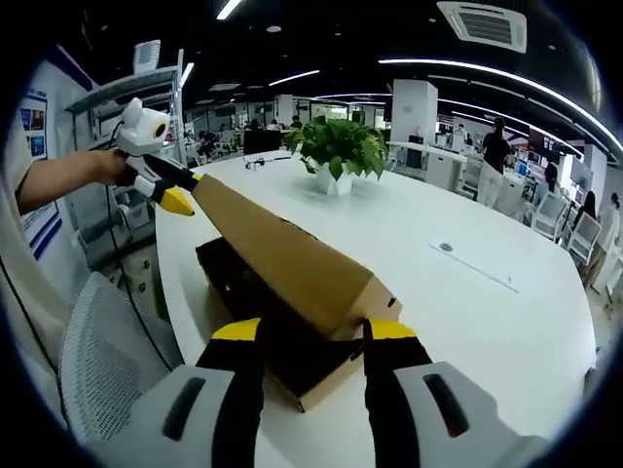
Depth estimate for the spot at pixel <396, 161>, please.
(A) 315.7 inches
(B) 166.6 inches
(B)
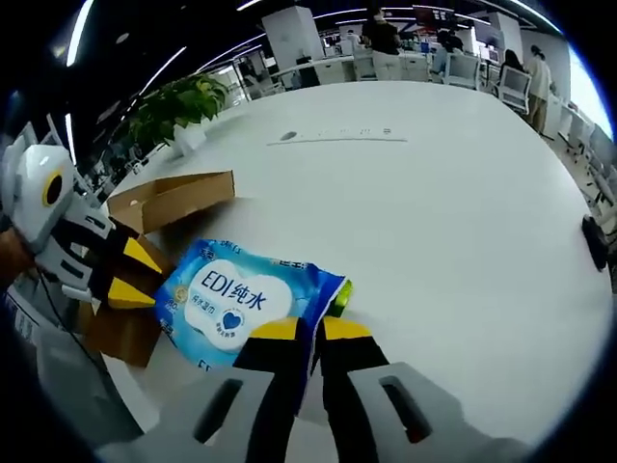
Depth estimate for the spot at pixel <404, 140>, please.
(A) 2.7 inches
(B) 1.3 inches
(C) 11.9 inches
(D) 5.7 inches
(C)
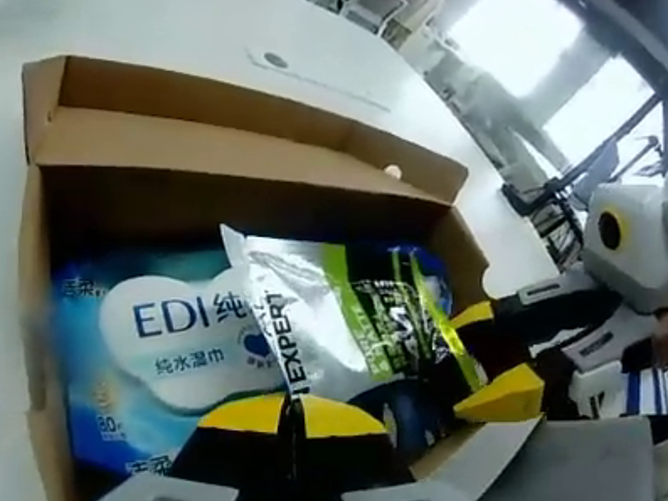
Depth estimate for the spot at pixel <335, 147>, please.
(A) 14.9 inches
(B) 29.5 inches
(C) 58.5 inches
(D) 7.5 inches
(A)
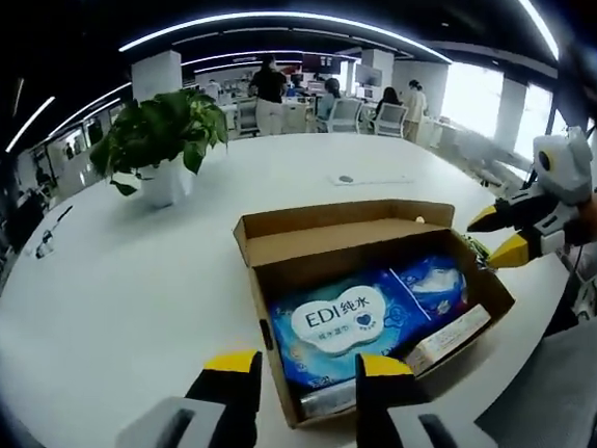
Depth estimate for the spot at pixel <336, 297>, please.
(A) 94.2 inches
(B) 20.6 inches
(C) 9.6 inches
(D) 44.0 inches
(C)
